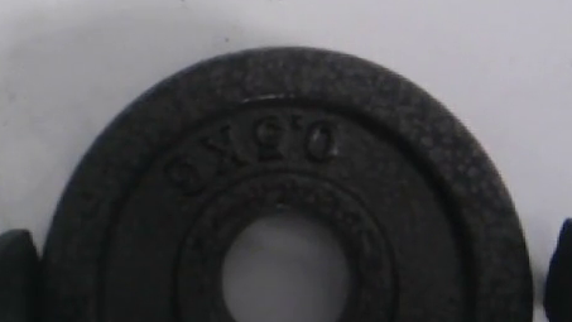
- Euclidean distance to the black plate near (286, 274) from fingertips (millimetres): 4
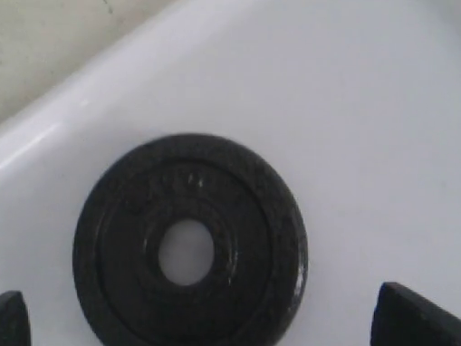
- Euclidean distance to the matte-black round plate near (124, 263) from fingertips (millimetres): 60
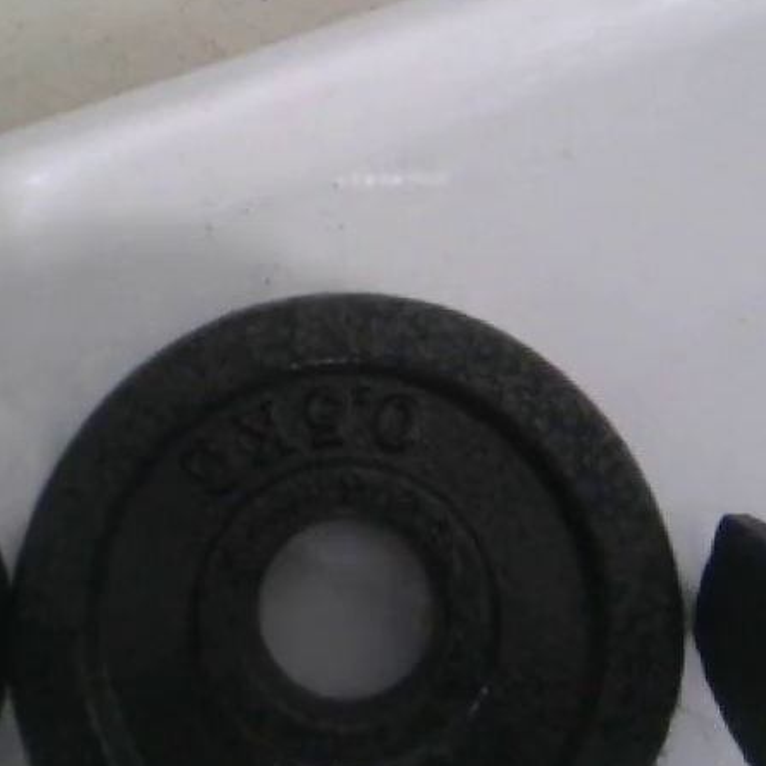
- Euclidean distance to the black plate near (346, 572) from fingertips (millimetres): 5
